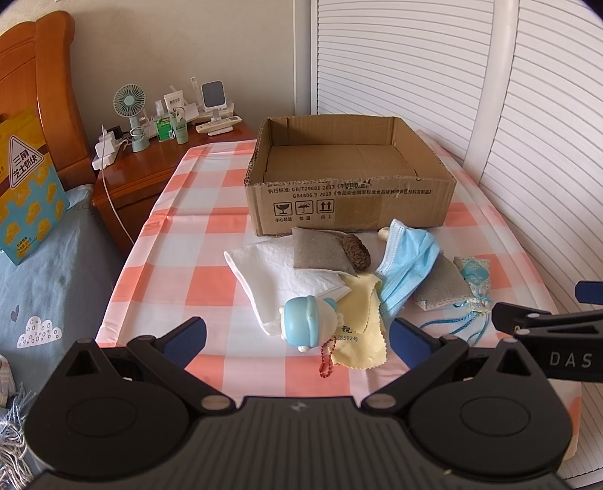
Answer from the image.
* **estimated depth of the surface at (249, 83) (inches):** 35.2
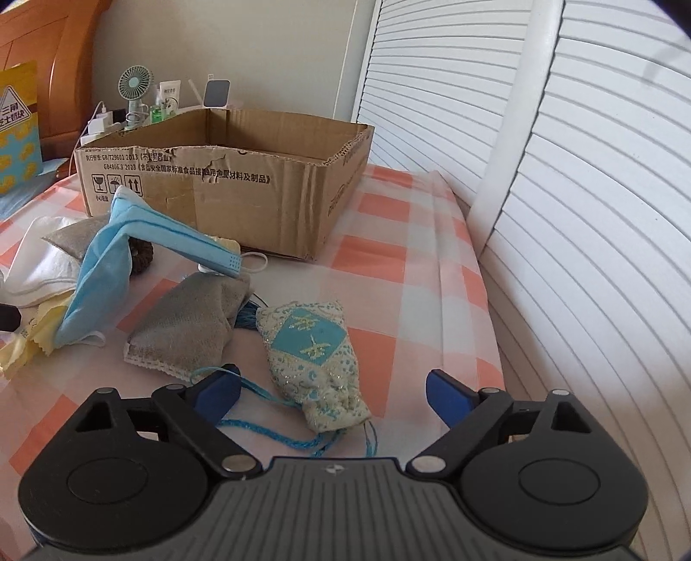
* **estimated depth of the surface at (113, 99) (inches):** 27.5
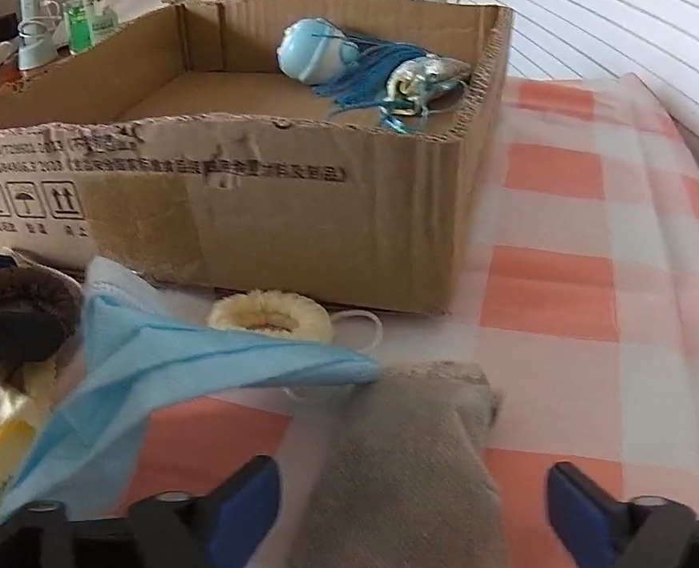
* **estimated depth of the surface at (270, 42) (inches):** 16.4
